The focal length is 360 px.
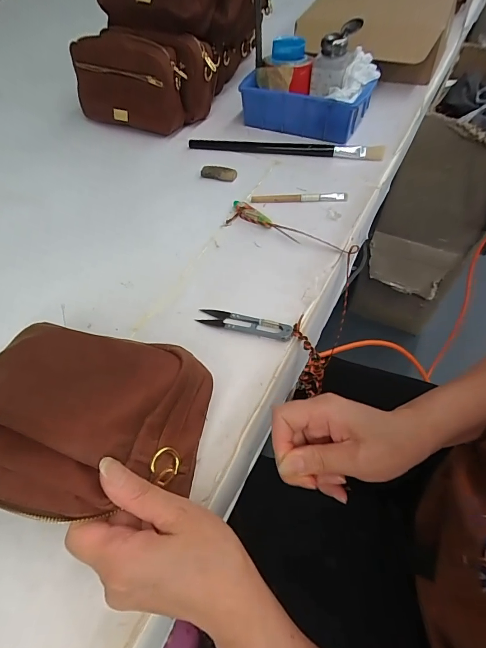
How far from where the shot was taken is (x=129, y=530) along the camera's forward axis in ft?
0.741

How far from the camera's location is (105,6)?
61.3 cm

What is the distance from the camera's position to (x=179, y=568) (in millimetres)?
211

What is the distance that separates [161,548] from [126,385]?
0.339ft

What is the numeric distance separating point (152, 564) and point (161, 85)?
631 millimetres

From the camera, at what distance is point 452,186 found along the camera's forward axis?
2.707 ft

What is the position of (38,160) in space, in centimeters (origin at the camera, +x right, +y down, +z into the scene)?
(-35.3, -28.3, 62.2)

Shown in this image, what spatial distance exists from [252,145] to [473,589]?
0.584m

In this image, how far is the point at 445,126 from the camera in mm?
747

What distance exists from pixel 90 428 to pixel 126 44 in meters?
0.614

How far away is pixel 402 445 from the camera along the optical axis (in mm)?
273

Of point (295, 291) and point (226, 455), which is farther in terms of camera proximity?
point (295, 291)

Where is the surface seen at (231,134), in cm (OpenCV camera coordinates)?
(-2.0, -31.6, 59.9)

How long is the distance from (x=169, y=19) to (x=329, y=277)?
1.671ft

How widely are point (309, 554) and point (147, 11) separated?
834mm

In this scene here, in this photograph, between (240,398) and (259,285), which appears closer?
(240,398)

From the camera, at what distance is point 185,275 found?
1.414 feet

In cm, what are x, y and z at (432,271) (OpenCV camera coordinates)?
(53.0, -14.6, 100.5)

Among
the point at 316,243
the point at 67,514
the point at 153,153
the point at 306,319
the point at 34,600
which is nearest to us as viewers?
the point at 67,514

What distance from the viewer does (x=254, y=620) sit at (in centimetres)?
21.2

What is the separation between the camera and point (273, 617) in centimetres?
21.6

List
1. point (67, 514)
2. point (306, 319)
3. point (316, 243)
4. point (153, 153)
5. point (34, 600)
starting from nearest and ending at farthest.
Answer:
point (67, 514) < point (34, 600) < point (306, 319) < point (316, 243) < point (153, 153)

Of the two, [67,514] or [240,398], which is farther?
[240,398]
